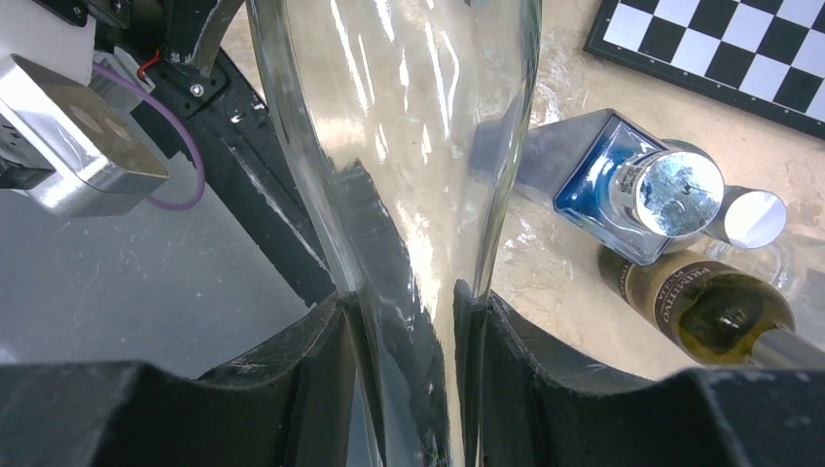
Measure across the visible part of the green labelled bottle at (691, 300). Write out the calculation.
True size ≈ 6.8 cm
Edge pixels: (673, 342), (710, 260)
Apparent size = sqrt((710 - 673)^2 + (342 - 260)^2) = 90 px
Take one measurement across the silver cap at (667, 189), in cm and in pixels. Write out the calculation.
True size ≈ 3.2 cm
Edge pixels: (667, 152), (667, 235)
Apparent size = 235 - 152 = 83 px
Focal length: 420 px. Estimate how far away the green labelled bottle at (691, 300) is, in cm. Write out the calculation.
Depth = focal length * true size / apparent size = 420 * 6.8 / 90 = 31.7 cm
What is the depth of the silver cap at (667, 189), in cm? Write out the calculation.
Depth = focal length * true size / apparent size = 420 * 3.2 / 83 = 16.2 cm
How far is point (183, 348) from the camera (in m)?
0.526
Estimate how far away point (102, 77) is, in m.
0.465
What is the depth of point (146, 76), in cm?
46.4
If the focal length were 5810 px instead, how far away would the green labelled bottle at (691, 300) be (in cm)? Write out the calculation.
Depth = focal length * true size / apparent size = 5810 * 6.8 / 90 = 439.0 cm
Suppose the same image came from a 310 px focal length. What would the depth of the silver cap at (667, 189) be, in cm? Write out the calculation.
Depth = focal length * true size / apparent size = 310 * 3.2 / 83 = 12.0 cm
